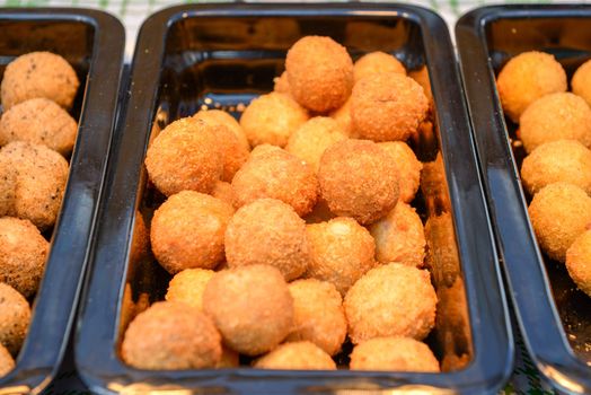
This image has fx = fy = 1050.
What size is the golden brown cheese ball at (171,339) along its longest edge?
39 millimetres, roughly.
